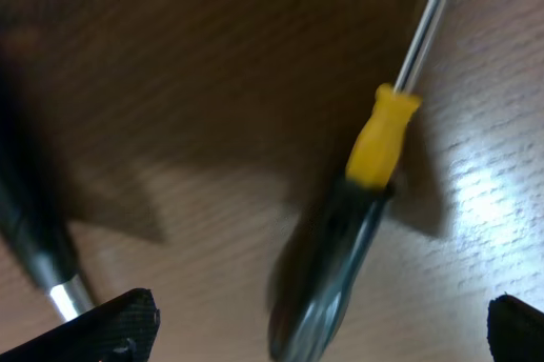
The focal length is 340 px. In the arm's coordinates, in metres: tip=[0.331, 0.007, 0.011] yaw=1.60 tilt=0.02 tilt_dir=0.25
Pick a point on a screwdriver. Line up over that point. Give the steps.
Screwdriver: at (308, 310)
Where the gripper would land: (321, 299)
Offset right in the picture: about -0.004 m
Offset up in the picture: about -0.005 m
Picture right, in the arm's axes = (cos(yaw), sin(yaw)) = (cos(1.60), sin(1.60)) = (-0.029, 1.000)
Picture up, in the arm's axes = (-sin(yaw), cos(yaw)) = (-1.000, -0.029)
Move = offset right * picture right + offset up * picture up = -0.004 * (-0.029, 1.000) + (-0.005) * (-1.000, -0.029) = (0.005, -0.004) m
New position = tip + move = (0.331, 0.007) + (0.005, -0.004) = (0.336, 0.003) m
Distance to move = sqrt(0.005^2 + (-0.004)^2) = 0.006 m
Lined up already (within 0.02 m)? 0.006 < 0.02, so yes
